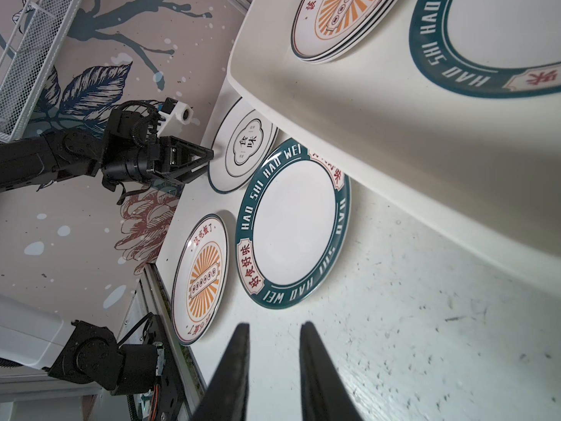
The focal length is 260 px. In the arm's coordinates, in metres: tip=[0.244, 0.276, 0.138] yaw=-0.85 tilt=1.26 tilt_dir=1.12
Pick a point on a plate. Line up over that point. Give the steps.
Plate: pixel (199, 282)
Where the gripper would land: (425, 351)
Gap right in the image ~ -0.311 m
Gap up in the image ~ 0.105 m
Image right, in the arm's axes = (cos(yaw), sin(yaw)) = (cos(-0.85), sin(-0.85)) = (0.660, -0.751)
Image up, in the arm's axes = (-sin(yaw), cos(yaw)) = (0.751, 0.660)
Move = gap right * image right + gap up * image up = -0.311 * (0.660, -0.751) + 0.105 * (0.751, 0.660) = (-0.126, 0.303) m
New position = tip + move = (0.244, 0.276) + (-0.126, 0.303) = (0.118, 0.579) m
Distance to move = sqrt((-0.126)**2 + 0.303**2) = 0.328 m
Lined up before moving (within 0.02 m)? 0.328 >= 0.02, so no
